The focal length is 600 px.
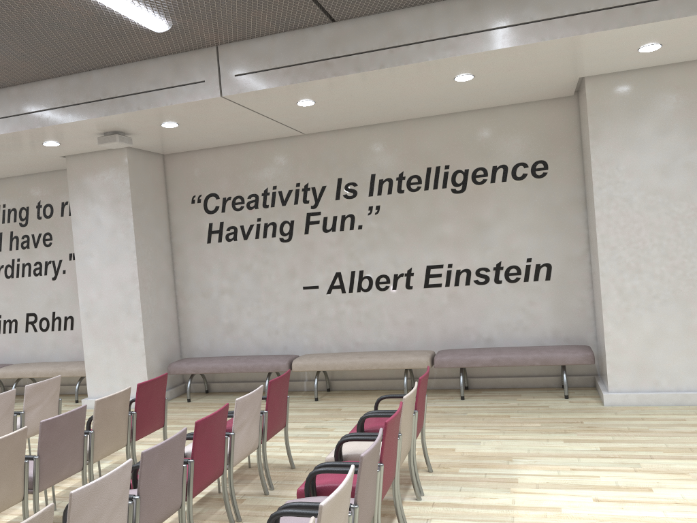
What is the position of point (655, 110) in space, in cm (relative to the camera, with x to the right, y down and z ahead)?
(318, -156, 624)

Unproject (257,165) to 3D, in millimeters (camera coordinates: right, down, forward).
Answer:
(-1273, -1357, 8454)

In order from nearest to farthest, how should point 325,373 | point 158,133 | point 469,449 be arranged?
point 469,449 → point 158,133 → point 325,373

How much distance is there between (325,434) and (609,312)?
3278 millimetres

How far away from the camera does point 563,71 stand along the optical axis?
19.9 feet

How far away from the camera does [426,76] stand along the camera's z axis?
585cm

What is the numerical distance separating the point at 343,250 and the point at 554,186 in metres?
2.81

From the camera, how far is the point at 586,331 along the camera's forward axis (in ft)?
24.0

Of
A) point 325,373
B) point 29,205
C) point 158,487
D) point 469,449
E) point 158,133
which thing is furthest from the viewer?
point 29,205

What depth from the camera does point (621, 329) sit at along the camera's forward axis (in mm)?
6419

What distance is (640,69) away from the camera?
6261 mm

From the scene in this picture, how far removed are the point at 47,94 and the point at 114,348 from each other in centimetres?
345

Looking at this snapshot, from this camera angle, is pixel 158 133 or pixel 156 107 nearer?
pixel 156 107

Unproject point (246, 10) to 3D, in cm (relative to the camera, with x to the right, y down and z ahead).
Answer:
(-87, -215, 516)

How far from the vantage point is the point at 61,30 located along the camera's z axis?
5.26 m

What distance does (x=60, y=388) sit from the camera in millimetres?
9516

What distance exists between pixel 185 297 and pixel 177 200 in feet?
4.67

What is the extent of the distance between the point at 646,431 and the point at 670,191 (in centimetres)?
245

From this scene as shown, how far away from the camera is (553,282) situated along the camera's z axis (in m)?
7.40

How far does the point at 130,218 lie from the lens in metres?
8.09

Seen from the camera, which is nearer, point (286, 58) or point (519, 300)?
point (286, 58)

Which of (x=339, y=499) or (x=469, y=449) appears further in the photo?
(x=469, y=449)

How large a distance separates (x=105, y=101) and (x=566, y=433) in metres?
5.70
